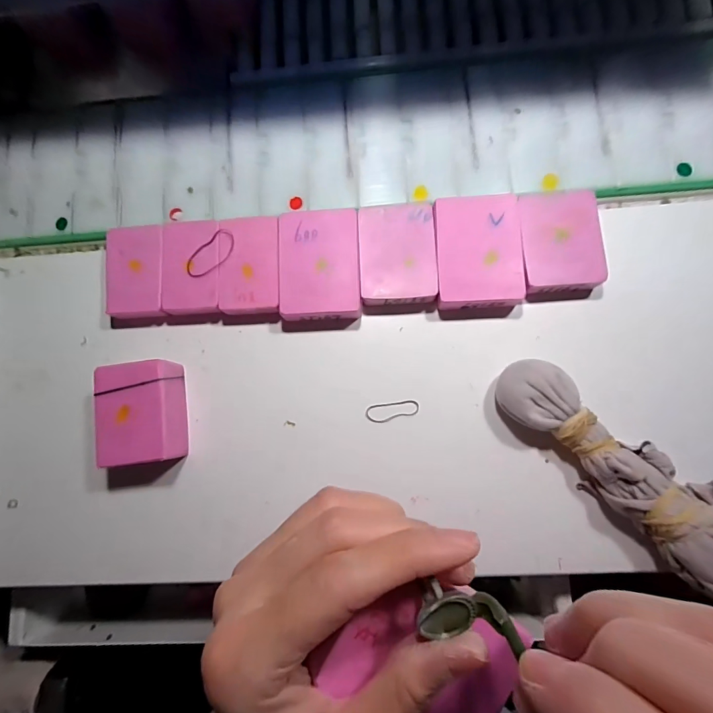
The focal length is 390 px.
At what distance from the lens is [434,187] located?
0.300m

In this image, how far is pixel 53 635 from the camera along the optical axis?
13.25 inches

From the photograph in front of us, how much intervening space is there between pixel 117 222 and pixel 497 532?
365mm

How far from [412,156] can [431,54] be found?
0.318ft

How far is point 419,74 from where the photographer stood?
0.317m

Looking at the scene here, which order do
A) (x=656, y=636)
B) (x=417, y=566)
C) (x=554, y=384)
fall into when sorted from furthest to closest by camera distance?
(x=554, y=384), (x=417, y=566), (x=656, y=636)

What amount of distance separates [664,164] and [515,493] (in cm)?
26.3

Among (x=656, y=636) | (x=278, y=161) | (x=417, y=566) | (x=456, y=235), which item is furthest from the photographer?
(x=278, y=161)

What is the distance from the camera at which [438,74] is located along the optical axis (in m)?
0.318

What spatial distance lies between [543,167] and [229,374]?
0.284 metres

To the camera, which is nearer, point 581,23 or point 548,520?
point 548,520

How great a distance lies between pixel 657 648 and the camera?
0.078 meters

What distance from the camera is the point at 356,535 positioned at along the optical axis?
0.400ft

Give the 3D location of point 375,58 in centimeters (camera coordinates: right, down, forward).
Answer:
(1.6, -24.6, 32.8)

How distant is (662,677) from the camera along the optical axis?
0.242ft

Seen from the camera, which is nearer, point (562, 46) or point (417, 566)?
point (417, 566)

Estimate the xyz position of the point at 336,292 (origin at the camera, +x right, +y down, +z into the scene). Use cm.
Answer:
(-1.5, -4.6, 28.0)

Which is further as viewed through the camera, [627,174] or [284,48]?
[284,48]

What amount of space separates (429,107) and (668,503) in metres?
0.317

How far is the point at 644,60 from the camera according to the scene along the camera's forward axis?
1.013ft

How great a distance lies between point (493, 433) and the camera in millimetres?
277

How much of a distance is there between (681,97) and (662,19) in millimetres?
75

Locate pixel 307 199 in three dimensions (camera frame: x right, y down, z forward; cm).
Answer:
(-3.8, -12.0, 30.3)
